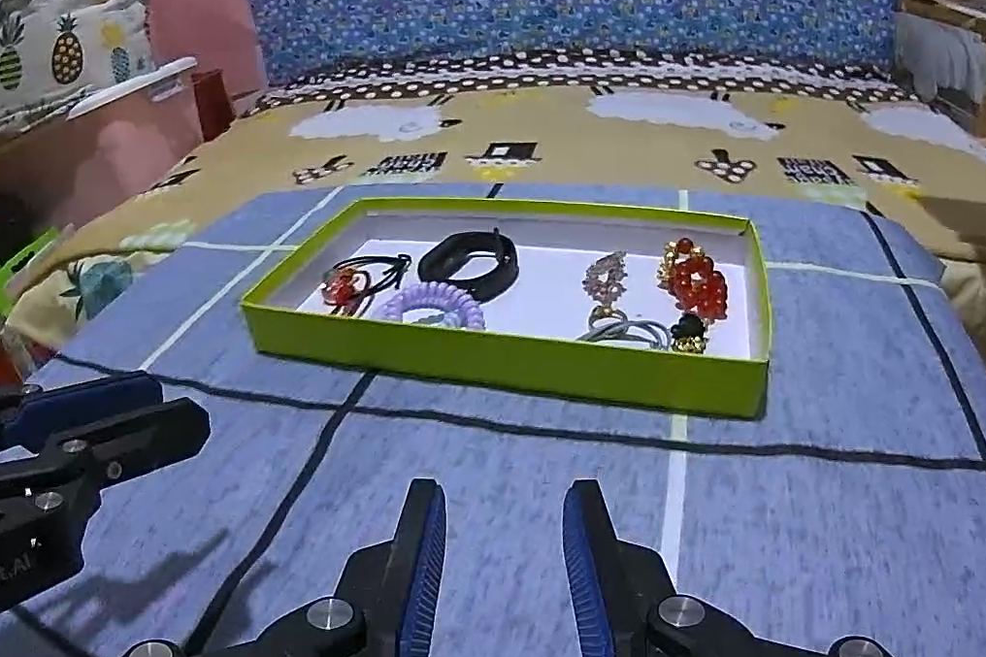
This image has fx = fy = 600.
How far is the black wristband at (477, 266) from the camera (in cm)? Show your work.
Actual size ≈ 6.0 cm
Edges: (417, 272), (517, 263)
Size in the image = sqrt((517 - 417)^2 + (272 - 263)^2) = 100 px
Distance from the camera = focal length * actual size / size in the image = 600 * 6.0 / 100 = 36.0 cm
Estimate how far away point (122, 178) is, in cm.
95.4
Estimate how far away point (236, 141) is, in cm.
102.6
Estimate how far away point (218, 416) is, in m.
0.29
